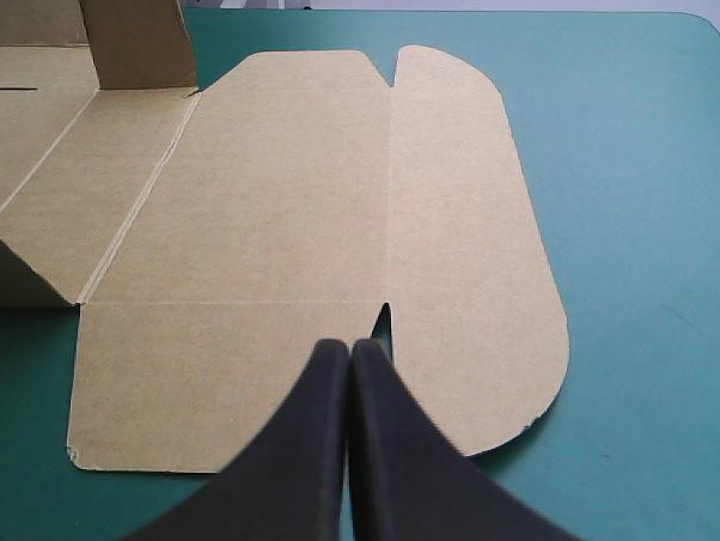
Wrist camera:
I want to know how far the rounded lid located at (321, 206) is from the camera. 16.8 inches
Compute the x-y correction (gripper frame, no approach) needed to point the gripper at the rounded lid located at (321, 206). left by 0.7 inches, down by 2.5 inches
